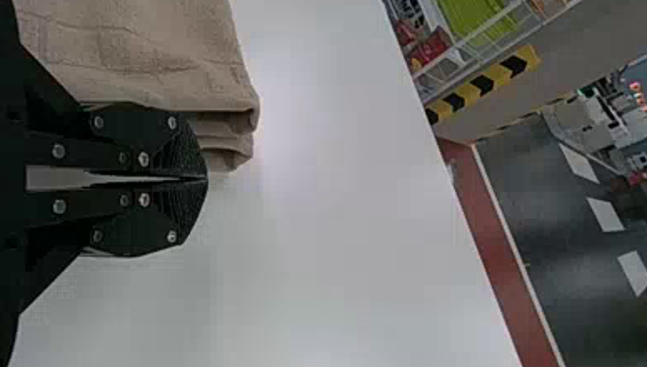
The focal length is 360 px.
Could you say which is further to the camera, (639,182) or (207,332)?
(639,182)

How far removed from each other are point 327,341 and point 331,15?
1.330 feet

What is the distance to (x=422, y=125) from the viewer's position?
53.3 cm

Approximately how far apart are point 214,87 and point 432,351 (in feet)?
0.990

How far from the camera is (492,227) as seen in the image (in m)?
2.658

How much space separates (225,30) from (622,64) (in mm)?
2779

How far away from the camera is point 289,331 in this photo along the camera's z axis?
0.252 m

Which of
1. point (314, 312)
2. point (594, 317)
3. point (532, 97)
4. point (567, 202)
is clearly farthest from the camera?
point (567, 202)

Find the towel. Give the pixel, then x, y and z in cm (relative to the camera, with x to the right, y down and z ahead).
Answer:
(137, 44), at (-11.9, -8.9, 23.1)

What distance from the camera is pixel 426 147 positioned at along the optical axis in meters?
0.512

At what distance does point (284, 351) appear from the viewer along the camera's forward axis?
243 mm

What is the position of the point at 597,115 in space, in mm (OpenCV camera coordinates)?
(5418, -1336, 6985)

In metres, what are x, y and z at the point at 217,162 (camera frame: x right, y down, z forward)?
(-0.074, -0.015, 0.255)

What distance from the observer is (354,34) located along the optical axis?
1.667 feet

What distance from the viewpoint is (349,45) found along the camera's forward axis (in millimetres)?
484

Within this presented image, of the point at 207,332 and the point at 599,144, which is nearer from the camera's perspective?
the point at 207,332

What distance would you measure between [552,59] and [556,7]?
701 mm

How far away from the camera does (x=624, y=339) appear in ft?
11.648
